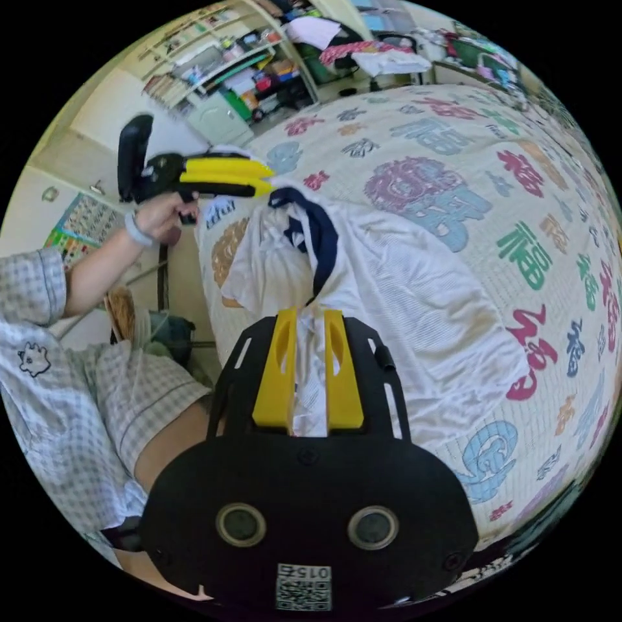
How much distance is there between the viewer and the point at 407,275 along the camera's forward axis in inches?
8.29

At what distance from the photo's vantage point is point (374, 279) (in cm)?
22.5

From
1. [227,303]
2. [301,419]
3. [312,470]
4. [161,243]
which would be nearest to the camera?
[312,470]

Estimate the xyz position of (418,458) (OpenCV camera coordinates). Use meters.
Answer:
(0.034, 0.045, 0.041)

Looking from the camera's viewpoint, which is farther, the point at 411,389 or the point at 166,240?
the point at 166,240

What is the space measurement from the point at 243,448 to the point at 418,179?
0.378 m

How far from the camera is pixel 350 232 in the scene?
0.248m

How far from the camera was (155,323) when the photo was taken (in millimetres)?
834

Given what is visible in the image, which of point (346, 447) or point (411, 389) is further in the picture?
point (411, 389)

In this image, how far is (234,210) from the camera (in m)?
0.358

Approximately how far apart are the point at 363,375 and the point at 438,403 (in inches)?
7.08

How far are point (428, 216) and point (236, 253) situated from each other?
0.334m

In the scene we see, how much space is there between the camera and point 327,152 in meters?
0.299

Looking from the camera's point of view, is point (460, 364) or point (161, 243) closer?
point (460, 364)

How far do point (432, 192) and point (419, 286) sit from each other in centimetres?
16.8

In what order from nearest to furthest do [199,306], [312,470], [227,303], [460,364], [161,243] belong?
[312,470] → [460,364] → [227,303] → [199,306] → [161,243]

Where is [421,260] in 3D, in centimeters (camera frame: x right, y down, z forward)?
(14.3, -7.3, 20.6)

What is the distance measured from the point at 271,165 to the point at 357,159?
230mm

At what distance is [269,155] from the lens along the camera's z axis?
372mm

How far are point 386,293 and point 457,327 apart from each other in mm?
101

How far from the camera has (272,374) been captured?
7.5 cm

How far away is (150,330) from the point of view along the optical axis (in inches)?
30.34

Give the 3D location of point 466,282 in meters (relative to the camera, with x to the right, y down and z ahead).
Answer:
(0.197, -0.042, 0.180)
